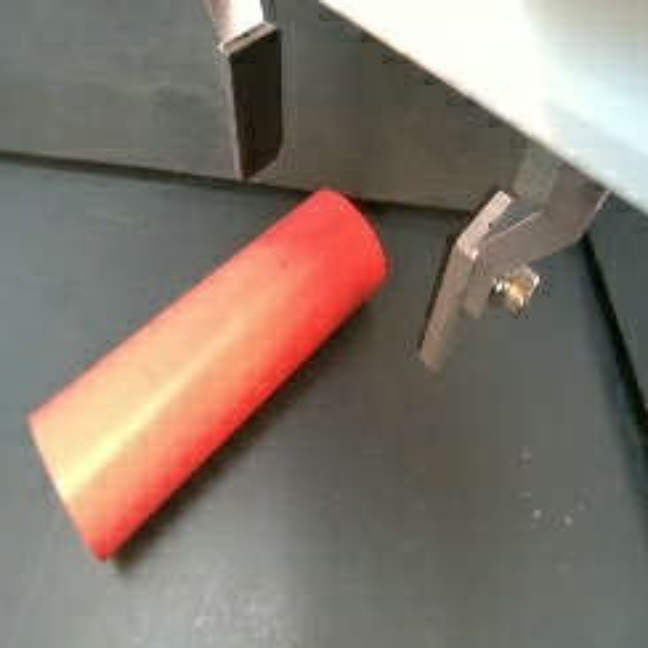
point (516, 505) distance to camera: 17.6 cm
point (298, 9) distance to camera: 23.5 cm
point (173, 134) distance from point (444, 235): 17.0 cm
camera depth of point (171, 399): 15.2 cm
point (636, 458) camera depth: 19.0 cm
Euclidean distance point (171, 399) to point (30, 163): 19.7 cm
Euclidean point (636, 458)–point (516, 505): 6.2 cm
